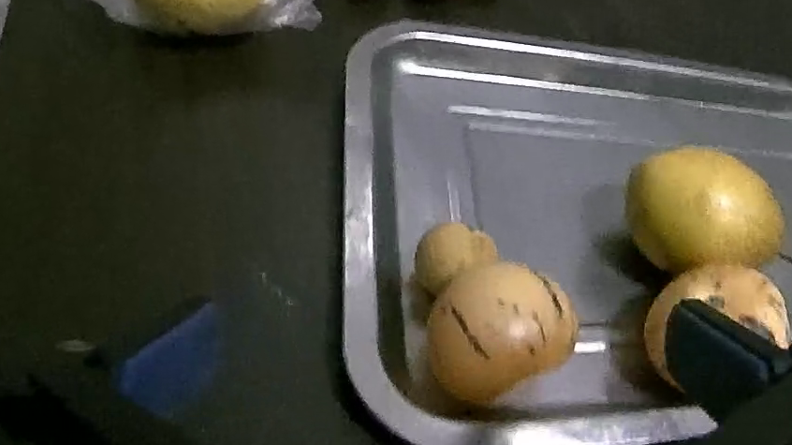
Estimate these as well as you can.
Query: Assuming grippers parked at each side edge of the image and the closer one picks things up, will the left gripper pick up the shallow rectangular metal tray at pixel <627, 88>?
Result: no
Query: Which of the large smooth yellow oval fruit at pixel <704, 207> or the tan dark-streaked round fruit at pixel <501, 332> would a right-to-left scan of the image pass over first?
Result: the large smooth yellow oval fruit
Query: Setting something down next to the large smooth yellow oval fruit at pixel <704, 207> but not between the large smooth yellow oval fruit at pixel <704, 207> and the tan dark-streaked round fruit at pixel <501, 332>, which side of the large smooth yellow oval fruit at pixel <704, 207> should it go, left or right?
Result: right
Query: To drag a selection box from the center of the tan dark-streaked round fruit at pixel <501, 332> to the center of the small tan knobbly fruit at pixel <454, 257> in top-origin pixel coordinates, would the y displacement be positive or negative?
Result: negative
